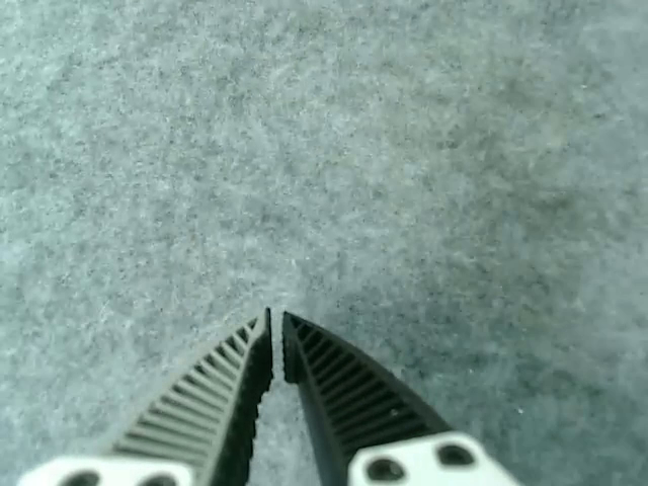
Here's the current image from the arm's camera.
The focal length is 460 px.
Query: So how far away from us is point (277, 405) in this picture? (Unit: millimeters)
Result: 129mm.
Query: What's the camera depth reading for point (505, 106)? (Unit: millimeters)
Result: 148mm.
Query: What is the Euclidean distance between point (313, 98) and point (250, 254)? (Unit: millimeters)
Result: 56mm.
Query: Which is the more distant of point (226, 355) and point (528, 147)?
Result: Point (528, 147).
